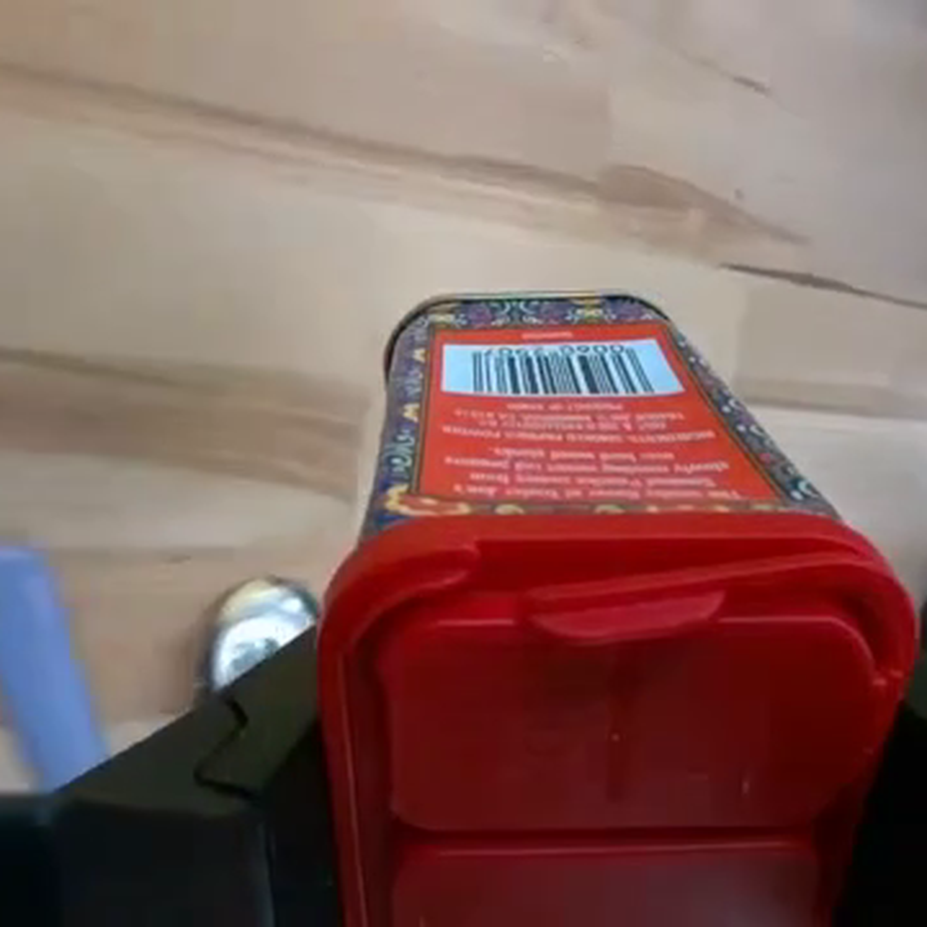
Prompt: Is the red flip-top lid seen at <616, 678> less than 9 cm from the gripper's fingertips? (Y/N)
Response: Y.

